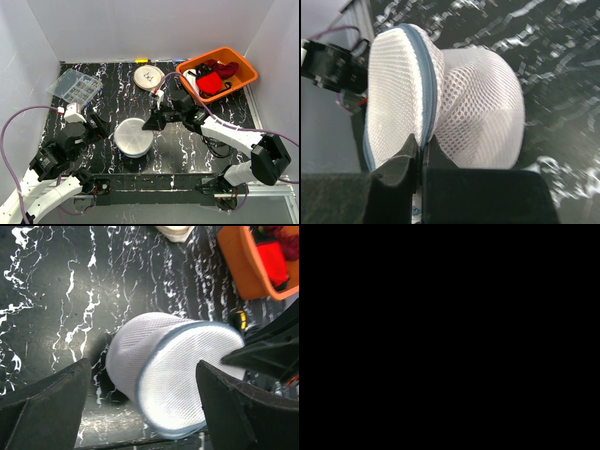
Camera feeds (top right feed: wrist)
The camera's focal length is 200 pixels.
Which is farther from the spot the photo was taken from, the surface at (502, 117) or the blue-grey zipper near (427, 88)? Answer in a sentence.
Comparing the surface at (502, 117) with the blue-grey zipper near (427, 88), the object at greater depth is the surface at (502, 117).

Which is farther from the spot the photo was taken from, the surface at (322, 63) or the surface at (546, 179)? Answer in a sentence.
Comparing the surface at (322, 63) with the surface at (546, 179), the object at greater depth is the surface at (322, 63).

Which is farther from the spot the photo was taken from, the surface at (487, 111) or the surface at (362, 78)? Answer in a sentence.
Comparing the surface at (487, 111) with the surface at (362, 78), the object at greater depth is the surface at (362, 78).

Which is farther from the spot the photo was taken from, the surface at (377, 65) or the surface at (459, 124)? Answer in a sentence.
Comparing the surface at (377, 65) with the surface at (459, 124), the object at greater depth is the surface at (377, 65).

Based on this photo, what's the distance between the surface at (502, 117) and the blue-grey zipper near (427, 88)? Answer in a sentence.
Between the surface at (502, 117) and the blue-grey zipper near (427, 88), the distance is 83 millimetres.

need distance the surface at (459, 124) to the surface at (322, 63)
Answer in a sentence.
The segment joining the surface at (459, 124) and the surface at (322, 63) has a length of 315 millimetres.

